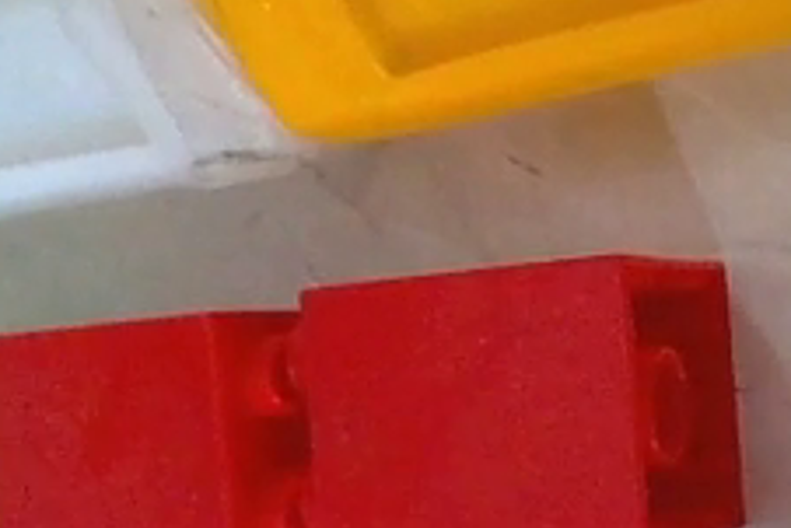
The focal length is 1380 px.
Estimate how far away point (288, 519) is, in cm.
15.8
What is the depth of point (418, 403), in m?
0.142
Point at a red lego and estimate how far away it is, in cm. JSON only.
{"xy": [141, 442], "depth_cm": 15.8}
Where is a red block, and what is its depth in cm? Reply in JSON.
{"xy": [530, 417], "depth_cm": 13.8}
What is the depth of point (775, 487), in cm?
16.1
